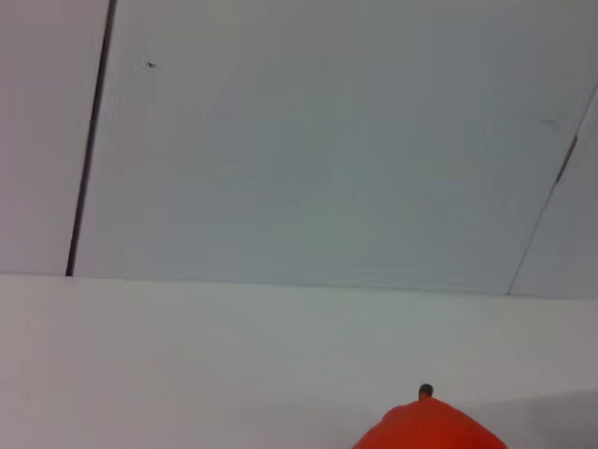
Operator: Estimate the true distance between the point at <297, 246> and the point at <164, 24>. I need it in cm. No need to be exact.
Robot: 19 centimeters
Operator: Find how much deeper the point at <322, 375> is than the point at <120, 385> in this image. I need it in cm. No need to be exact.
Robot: 6 centimeters
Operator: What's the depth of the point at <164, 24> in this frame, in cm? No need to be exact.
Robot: 34 centimeters
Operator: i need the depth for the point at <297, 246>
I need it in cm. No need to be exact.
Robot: 46 centimeters
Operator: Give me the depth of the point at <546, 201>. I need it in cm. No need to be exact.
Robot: 52 centimeters
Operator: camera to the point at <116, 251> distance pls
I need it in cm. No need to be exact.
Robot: 41 centimeters
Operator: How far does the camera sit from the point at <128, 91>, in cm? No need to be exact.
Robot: 35 centimeters
